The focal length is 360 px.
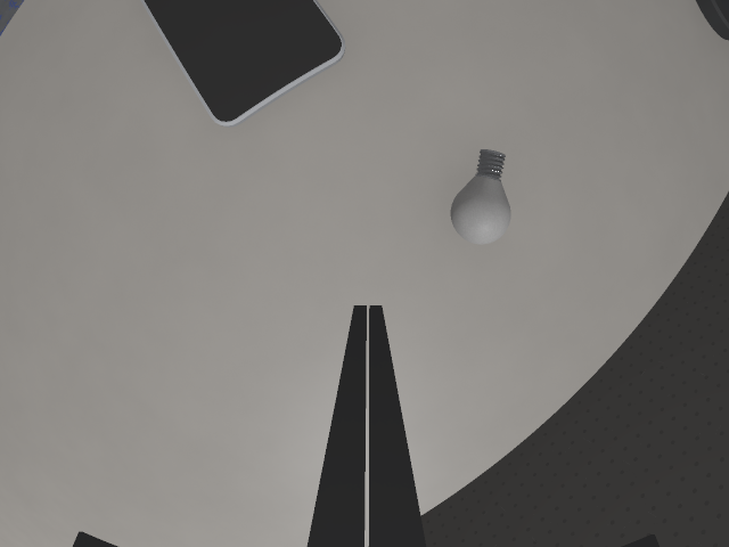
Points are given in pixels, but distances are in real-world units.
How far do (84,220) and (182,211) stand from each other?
69mm

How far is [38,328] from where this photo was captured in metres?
0.182

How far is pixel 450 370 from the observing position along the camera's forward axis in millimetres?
214

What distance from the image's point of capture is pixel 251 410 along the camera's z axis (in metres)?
0.209

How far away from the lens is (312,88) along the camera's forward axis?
0.166 m

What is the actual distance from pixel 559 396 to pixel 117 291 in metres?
0.306

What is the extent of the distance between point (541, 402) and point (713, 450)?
38.6cm

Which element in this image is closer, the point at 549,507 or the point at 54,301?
the point at 54,301

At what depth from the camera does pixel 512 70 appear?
171 millimetres

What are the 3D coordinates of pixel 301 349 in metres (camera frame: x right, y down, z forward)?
(-0.036, 0.043, 0.201)

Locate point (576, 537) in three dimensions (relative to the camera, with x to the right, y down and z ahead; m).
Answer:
(0.311, 0.386, 0.368)

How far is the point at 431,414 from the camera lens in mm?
222

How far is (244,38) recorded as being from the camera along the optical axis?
148 millimetres

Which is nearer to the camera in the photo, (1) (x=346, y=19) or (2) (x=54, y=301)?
(1) (x=346, y=19)

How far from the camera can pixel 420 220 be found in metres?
0.189

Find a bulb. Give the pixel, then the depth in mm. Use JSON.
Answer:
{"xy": [483, 202], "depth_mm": 160}

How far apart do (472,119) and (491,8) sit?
72mm

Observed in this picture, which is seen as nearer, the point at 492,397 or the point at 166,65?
the point at 166,65
